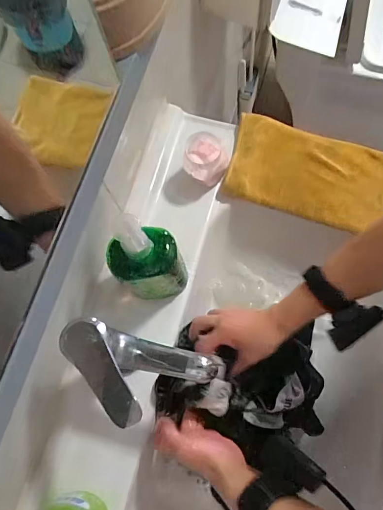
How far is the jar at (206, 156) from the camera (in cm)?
55.5
